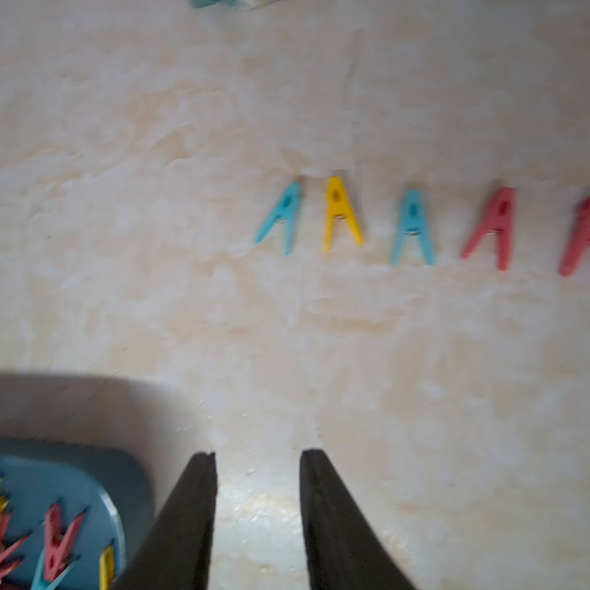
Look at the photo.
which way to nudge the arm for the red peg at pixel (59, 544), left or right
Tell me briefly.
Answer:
Should be left.
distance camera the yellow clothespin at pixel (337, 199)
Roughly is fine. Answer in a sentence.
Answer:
I'd estimate 263mm.
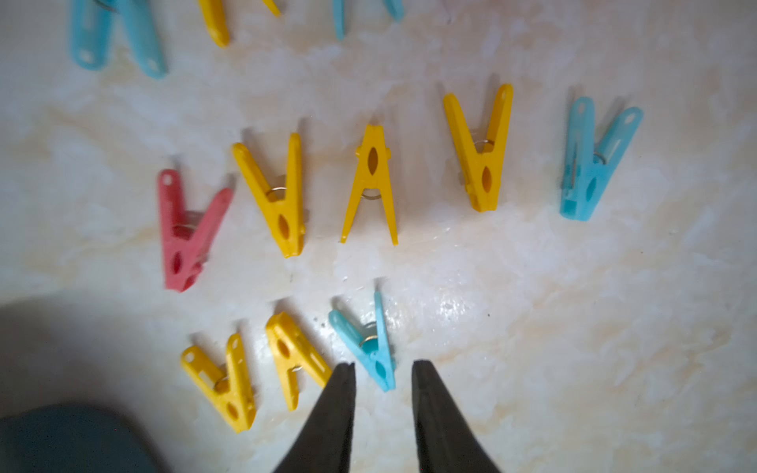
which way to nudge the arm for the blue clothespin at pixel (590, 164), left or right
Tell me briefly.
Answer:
Should be right.
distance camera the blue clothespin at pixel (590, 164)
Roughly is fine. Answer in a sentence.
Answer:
I'd estimate 132mm.
